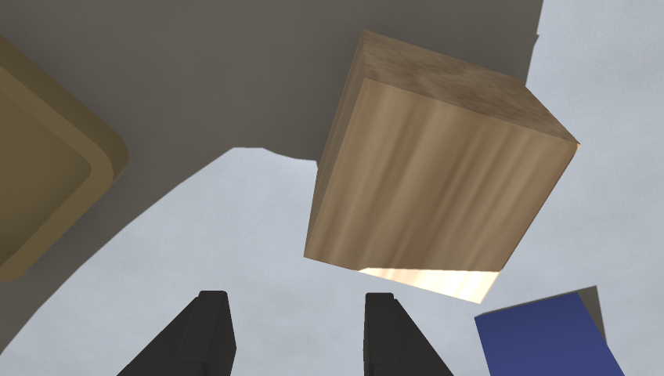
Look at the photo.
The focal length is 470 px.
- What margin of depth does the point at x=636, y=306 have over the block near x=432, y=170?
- Subtracting the depth of the block near x=432, y=170 from that of the point at x=636, y=306 gives 91 millimetres.
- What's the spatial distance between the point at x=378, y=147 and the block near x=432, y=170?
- The actual distance between the point at x=378, y=147 and the block near x=432, y=170 is close to 15 millimetres.
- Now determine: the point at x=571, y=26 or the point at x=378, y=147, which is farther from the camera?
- From the camera's viewpoint, the farther of the point at x=571, y=26 and the point at x=378, y=147 is the point at x=571, y=26.
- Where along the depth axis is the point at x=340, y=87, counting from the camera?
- The point at x=340, y=87 is at a depth of 165 millimetres.
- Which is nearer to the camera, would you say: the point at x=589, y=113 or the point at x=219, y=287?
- Of the point at x=589, y=113 and the point at x=219, y=287, the camera is closer to the point at x=589, y=113.
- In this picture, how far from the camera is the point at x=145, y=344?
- The camera is separated from the point at x=145, y=344 by 237 millimetres.
